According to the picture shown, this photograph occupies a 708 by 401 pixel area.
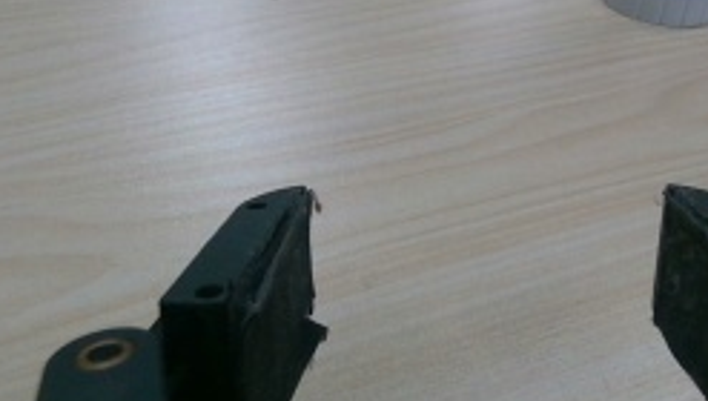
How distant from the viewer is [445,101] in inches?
8.81

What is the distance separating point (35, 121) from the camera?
8.62 inches

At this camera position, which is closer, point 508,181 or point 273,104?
point 508,181

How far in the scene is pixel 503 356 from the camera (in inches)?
5.57

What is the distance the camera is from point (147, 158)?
20.2 centimetres

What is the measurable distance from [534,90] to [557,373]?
124 millimetres

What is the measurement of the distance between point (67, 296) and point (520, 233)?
11.7cm

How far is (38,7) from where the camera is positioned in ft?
0.940

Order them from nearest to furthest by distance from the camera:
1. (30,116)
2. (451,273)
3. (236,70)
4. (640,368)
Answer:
(640,368) < (451,273) < (30,116) < (236,70)

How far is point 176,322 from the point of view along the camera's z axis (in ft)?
0.227

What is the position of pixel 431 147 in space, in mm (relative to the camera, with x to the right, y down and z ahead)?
(26, -17, 203)

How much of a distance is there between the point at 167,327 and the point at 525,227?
12.4cm

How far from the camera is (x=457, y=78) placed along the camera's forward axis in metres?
0.236

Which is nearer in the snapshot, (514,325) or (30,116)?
(514,325)

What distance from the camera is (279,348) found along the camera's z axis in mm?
83

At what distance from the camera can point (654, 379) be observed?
0.441ft

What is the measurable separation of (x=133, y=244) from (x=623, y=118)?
16.4 cm

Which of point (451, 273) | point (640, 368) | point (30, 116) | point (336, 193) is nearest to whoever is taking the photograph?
point (640, 368)

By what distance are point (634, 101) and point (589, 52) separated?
0.040 metres

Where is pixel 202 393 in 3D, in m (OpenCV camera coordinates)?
(-0.016, 0.021, 0.071)

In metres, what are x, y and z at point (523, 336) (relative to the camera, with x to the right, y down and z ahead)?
(0.040, 0.032, 0.145)

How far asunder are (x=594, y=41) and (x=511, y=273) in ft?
0.479

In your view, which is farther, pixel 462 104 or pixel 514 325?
pixel 462 104
